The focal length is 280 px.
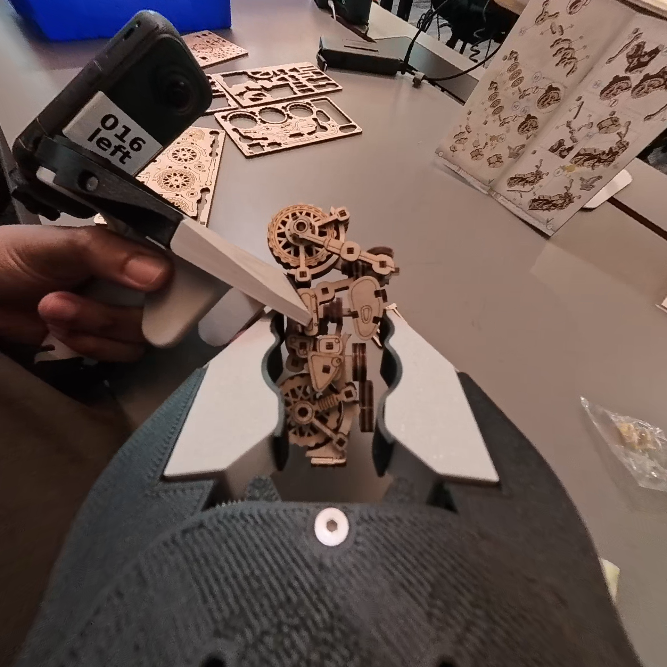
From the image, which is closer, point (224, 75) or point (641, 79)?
point (641, 79)

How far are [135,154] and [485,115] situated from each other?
1.170ft

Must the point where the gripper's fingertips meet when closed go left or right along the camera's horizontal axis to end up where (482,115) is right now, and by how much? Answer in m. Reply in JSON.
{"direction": "right", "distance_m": 0.170}

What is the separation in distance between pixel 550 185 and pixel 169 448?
41.0 centimetres

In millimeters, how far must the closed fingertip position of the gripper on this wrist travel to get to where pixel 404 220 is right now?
197

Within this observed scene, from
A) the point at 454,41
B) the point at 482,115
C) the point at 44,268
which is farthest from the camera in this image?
the point at 454,41

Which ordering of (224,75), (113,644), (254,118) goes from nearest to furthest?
(113,644) → (254,118) → (224,75)

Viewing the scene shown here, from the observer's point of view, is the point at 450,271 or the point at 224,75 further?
the point at 224,75

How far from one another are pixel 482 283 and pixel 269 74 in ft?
1.42

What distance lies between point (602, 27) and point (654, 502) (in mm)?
401

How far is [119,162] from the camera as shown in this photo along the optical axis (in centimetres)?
17.0

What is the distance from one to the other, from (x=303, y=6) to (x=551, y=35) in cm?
56.6

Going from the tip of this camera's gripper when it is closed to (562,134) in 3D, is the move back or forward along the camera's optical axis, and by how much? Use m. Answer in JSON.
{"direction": "forward", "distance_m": 0.137}

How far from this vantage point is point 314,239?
127mm

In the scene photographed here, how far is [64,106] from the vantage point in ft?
0.47

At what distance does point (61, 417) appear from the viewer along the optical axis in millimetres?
151

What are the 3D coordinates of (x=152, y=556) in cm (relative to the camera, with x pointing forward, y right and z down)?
(4.6, -3.0, 3.7)

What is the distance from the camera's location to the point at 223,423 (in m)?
0.07

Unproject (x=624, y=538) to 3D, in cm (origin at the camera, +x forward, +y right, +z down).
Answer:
(17.8, 18.5, 13.1)

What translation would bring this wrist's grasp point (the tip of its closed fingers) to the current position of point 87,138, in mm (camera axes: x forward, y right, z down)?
(0, -134, -92)

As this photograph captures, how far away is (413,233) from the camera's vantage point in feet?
0.96

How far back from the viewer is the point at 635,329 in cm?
26.9

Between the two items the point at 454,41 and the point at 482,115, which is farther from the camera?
the point at 454,41

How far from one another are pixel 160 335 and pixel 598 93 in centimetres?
42.8

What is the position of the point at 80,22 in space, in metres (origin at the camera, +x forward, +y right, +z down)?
(0.374, -0.338, -0.415)

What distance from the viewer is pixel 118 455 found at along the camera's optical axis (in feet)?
0.21

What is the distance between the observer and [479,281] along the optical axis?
0.892 ft
